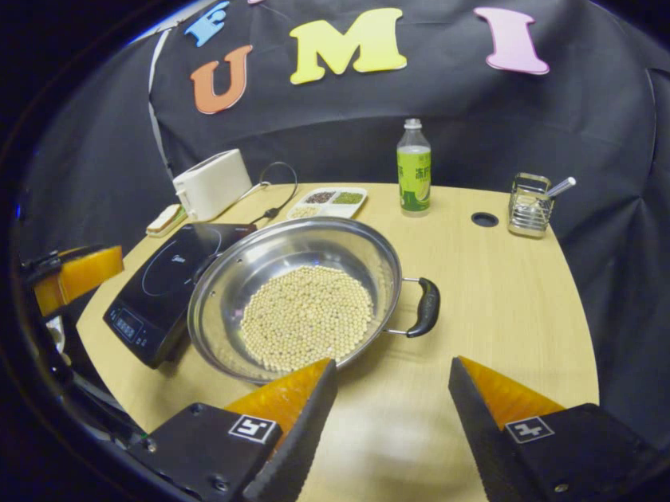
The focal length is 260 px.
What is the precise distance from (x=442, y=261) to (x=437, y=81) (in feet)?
1.776

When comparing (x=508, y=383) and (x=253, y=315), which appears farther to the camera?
(x=253, y=315)

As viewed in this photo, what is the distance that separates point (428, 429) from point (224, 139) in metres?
1.062

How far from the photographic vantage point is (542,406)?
5.9 centimetres

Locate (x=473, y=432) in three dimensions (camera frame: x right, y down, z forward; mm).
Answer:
(55, 91, 72)

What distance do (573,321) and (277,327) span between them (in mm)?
392

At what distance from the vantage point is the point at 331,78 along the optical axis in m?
0.580

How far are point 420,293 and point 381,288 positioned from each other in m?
0.070

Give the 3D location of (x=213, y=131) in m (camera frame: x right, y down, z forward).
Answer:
(-0.498, -0.516, 0.803)

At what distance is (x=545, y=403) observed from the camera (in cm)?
6.0

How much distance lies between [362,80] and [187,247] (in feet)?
2.087

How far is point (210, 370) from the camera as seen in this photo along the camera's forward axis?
0.933ft

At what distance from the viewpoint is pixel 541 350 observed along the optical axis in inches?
7.83

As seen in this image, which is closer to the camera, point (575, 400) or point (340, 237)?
point (575, 400)

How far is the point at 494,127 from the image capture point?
493 mm

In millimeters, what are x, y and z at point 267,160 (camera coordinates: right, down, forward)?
(-252, -359, 836)

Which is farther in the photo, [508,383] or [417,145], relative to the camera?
[417,145]

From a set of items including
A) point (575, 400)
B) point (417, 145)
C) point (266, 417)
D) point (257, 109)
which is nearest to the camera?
point (266, 417)

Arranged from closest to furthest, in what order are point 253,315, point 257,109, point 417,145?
point 253,315
point 417,145
point 257,109

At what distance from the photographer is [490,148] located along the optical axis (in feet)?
1.767

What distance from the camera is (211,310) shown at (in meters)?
0.302

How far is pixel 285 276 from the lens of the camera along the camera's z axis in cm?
37.7

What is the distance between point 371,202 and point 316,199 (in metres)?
0.131
